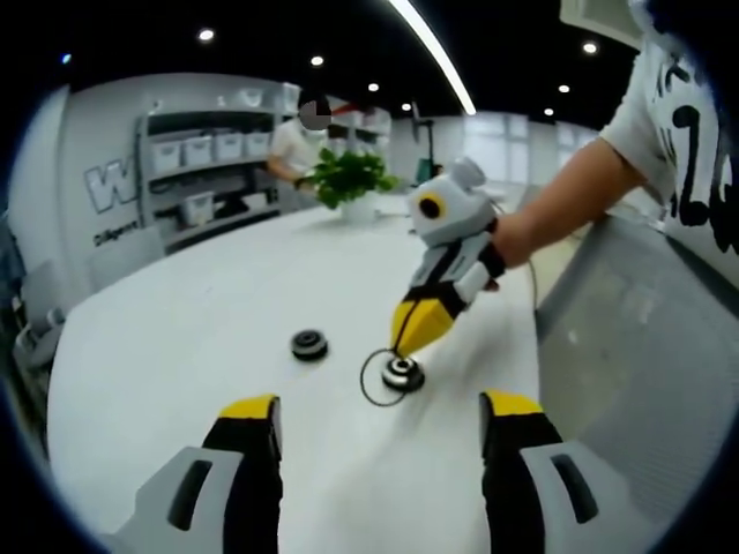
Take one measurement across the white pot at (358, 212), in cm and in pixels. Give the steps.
Real size ≈ 13.5 cm
Edge pixels: (341, 212), (375, 207)
Size in the image = √((375 − 341)² + (212 − 207)²) = 34 px
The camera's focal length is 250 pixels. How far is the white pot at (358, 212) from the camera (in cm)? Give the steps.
Distance = focal length × real size ÷ size in the image = 250 × 13.5 ÷ 34 = 99.3 cm
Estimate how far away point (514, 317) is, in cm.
31.7
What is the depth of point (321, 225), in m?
0.945
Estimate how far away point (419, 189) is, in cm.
22.3
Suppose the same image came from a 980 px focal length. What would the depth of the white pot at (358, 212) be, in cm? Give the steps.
Distance = focal length × real size ÷ size in the image = 980 × 13.5 ÷ 34 = 389.1 cm
